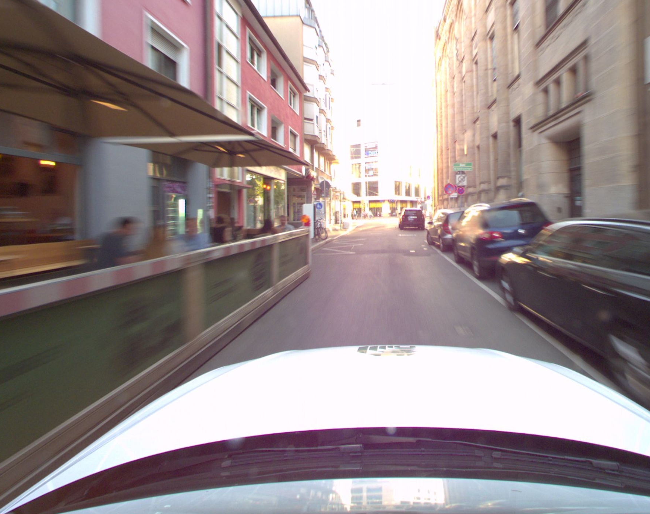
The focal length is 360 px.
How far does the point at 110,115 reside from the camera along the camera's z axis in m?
5.09

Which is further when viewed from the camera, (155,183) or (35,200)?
(155,183)

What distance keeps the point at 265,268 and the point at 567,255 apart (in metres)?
4.35

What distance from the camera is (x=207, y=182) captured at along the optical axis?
12.3 m

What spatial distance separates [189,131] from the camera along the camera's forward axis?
214 inches

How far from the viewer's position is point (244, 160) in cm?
896

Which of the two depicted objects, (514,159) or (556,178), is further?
(514,159)

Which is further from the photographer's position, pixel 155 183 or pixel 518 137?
pixel 518 137

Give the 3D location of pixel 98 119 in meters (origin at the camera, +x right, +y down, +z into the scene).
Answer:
(-2.95, -1.83, 5.08)

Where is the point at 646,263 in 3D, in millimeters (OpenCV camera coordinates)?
(2472, 69, 2430)

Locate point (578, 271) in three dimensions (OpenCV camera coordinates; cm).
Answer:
(245, 15, 317)

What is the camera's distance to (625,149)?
22.3ft

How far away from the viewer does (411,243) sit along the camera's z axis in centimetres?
1625

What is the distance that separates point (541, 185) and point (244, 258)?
10.5m

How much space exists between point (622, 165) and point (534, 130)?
4.91 m

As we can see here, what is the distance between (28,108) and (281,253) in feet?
12.7

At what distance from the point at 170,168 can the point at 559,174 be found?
1225 centimetres

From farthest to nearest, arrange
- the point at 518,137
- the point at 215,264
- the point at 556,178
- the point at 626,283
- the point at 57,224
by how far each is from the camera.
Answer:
the point at 518,137 > the point at 556,178 > the point at 57,224 > the point at 215,264 > the point at 626,283

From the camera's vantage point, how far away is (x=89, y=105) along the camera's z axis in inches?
189

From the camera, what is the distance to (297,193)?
93.1 ft

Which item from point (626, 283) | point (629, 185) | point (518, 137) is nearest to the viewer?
point (626, 283)

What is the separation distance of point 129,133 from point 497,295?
253 inches

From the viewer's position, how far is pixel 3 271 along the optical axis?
6.73 metres
